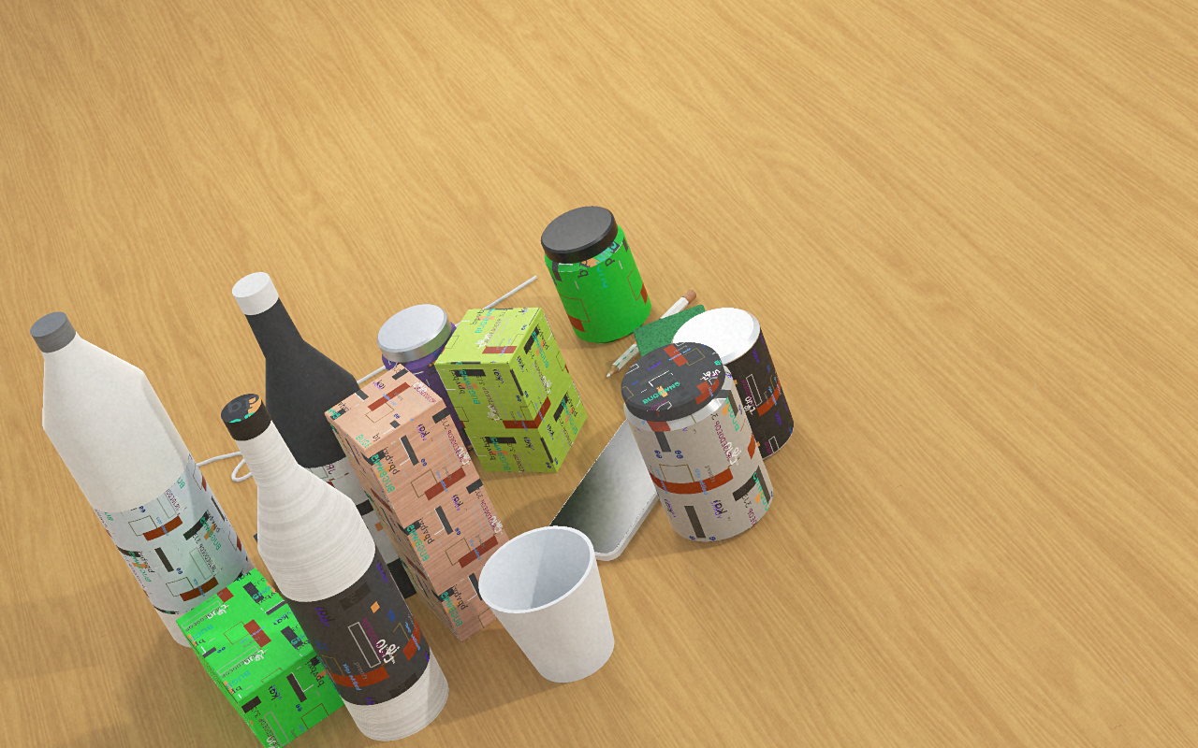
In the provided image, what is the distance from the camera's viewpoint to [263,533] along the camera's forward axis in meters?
1.52

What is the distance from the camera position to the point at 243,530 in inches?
74.51

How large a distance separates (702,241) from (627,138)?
0.23 meters

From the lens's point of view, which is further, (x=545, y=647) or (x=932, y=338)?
(x=932, y=338)

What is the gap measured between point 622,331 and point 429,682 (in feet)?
1.42

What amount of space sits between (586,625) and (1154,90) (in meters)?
0.78

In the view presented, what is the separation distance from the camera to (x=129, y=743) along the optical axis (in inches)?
67.65

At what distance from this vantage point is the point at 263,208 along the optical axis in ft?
7.69

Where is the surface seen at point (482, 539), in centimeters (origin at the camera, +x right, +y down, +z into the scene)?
(-8.9, 12.7, 165.5)

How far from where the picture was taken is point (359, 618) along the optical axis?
1.55 meters

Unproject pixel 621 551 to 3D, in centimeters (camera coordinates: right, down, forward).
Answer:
(1.8, 14.0, 170.3)

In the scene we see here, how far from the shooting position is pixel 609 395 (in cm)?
187.4

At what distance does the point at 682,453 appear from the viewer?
1619 millimetres

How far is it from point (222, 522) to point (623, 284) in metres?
0.41

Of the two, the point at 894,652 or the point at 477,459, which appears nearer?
the point at 894,652

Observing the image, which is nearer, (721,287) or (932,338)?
(932,338)

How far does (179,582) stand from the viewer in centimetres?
174.0
